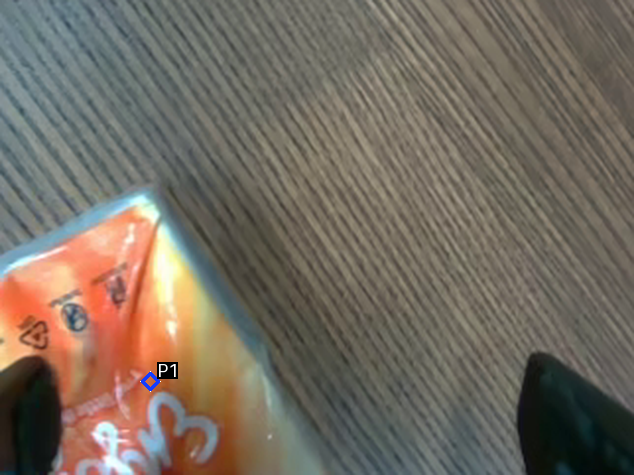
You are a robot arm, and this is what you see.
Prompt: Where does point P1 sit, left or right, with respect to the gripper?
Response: left

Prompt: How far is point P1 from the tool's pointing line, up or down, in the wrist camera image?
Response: 5 mm up

